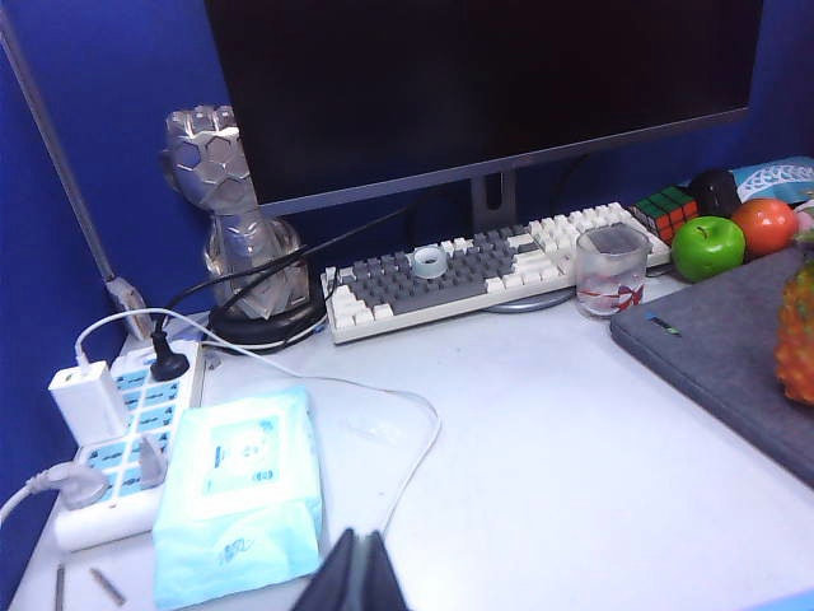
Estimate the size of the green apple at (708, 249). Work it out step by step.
Physical size: about 7.5 cm
Endpoints: (696, 217), (718, 273)
Size in the image = sqrt((718 - 696)^2 + (273 - 217)^2) = 60 px
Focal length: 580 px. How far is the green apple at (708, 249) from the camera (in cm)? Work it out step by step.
Distance from the camera = focal length * physical size / size in the image = 580 * 7.5 / 60 = 72.5 cm
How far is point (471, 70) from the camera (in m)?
0.616
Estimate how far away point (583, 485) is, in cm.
47.0
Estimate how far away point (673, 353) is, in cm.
57.2
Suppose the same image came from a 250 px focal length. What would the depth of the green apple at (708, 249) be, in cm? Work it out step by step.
Distance from the camera = focal length * physical size / size in the image = 250 * 7.5 / 60 = 31.2 cm
